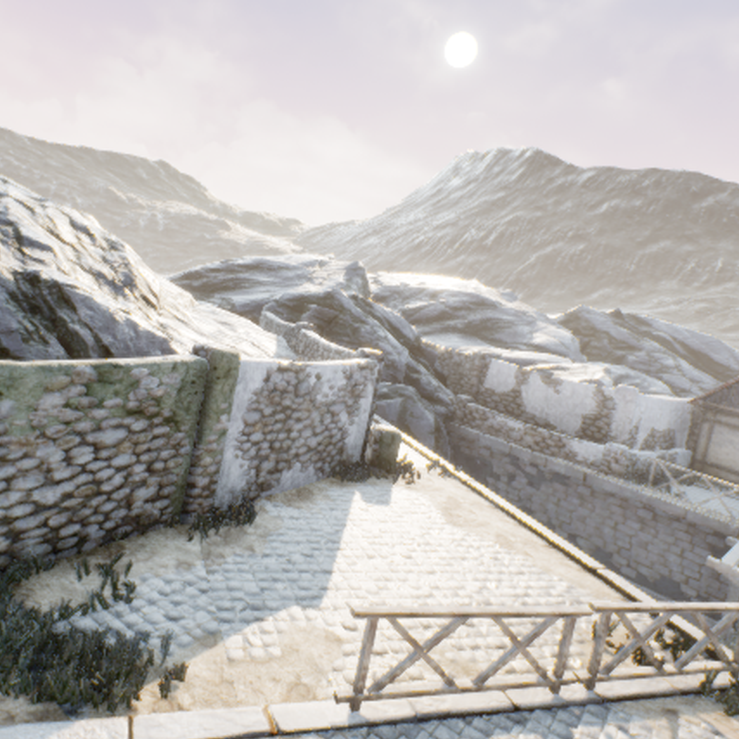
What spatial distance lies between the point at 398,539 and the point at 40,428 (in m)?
7.13

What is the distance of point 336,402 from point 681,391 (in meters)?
32.0

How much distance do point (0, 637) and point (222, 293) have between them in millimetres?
26066

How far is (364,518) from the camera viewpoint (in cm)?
1224

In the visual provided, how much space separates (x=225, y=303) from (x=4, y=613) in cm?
2261

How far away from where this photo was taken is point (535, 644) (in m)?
9.04

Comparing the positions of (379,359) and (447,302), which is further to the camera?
(447,302)

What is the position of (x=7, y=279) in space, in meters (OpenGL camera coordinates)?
(-6.73, 1.68, -9.62)

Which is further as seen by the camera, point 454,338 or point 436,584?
point 454,338

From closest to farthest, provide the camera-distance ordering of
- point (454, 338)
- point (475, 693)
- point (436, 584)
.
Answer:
point (475, 693) < point (436, 584) < point (454, 338)

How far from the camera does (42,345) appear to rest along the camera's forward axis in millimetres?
9453

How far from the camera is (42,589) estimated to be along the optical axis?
24.1 feet

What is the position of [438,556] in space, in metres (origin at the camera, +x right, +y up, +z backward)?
(1.28, -3.56, -11.27)

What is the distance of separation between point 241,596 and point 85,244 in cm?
1326

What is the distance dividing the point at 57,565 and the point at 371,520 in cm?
624

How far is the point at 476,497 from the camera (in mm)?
15368

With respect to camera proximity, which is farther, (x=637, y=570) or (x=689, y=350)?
(x=689, y=350)

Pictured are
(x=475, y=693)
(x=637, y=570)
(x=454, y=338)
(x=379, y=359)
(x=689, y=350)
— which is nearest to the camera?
(x=475, y=693)

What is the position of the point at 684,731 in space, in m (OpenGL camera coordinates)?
(3.97, -4.57, -7.94)

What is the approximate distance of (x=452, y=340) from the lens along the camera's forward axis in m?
32.8

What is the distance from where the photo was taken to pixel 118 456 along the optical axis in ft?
28.0

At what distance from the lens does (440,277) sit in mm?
41778

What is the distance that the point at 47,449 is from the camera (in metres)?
7.45
